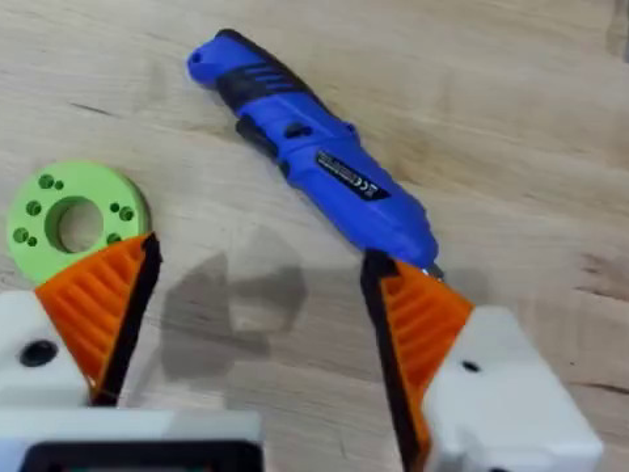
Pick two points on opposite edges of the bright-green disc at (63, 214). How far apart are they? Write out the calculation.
Physical span ~ 8.7 cm
Edge pixels: (8, 242), (131, 182)
Span in the image = sqrt((131 - 8)**2 + (242 - 182)**2) = 137 px
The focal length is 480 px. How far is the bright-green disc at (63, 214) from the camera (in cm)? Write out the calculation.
Distance = focal length * physical span / span in the image = 480 * 8.7 / 137 = 30.5 cm
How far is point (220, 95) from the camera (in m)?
0.32
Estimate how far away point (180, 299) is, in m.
0.32
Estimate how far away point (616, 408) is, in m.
0.31
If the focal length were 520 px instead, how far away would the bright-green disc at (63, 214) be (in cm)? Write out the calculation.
Distance = focal length * physical span / span in the image = 520 * 8.7 / 137 = 33.0 cm
